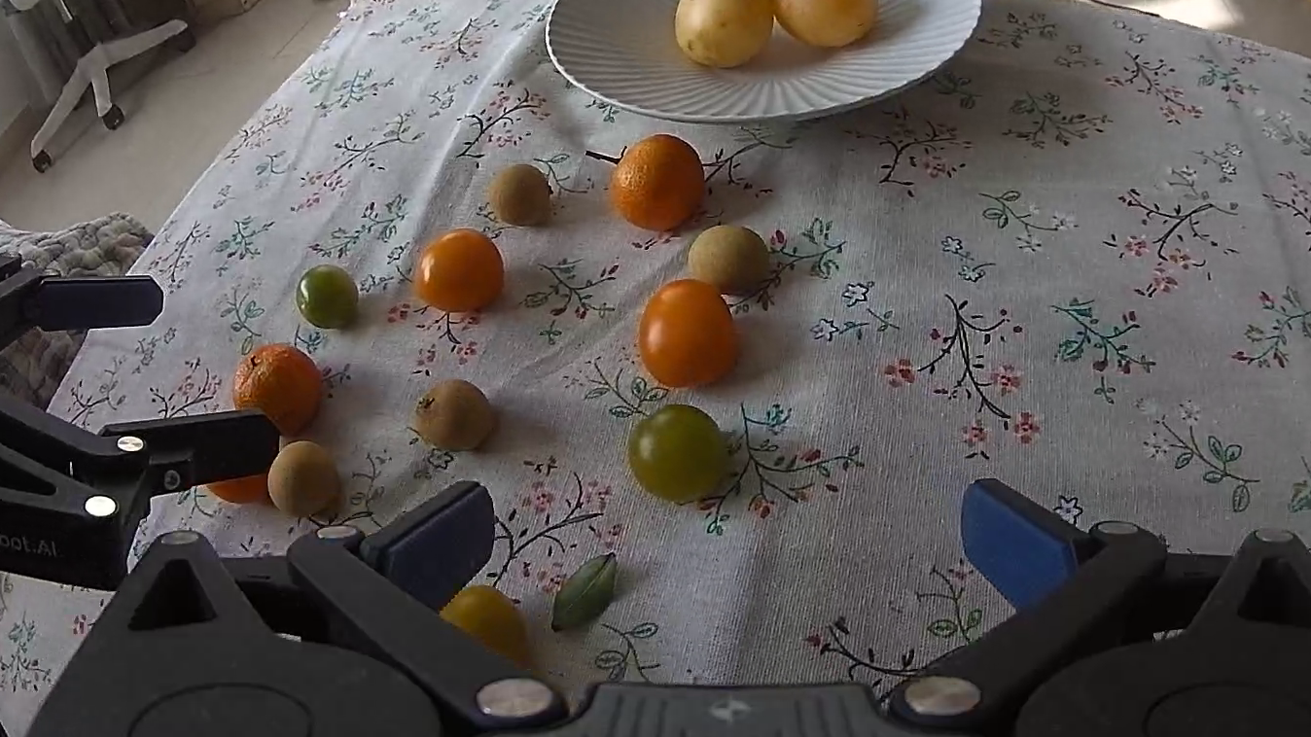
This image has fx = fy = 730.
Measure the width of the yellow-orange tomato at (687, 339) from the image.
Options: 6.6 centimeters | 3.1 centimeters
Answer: 3.1 centimeters
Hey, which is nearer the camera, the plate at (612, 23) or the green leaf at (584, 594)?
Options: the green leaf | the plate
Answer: the green leaf
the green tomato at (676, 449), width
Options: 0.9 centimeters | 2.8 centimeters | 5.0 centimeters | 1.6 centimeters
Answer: 2.8 centimeters
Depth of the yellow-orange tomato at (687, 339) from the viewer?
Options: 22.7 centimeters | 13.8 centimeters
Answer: 22.7 centimeters
